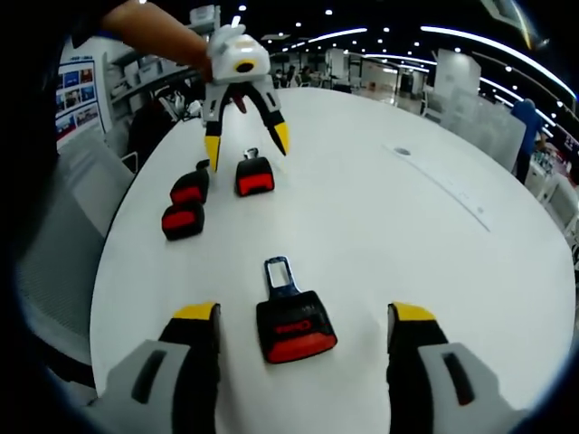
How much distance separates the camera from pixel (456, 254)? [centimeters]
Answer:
16.7
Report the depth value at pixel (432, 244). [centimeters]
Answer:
18.1
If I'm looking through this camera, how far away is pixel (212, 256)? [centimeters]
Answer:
18.2
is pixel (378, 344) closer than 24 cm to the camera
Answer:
yes
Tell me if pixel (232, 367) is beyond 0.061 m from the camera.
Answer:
yes
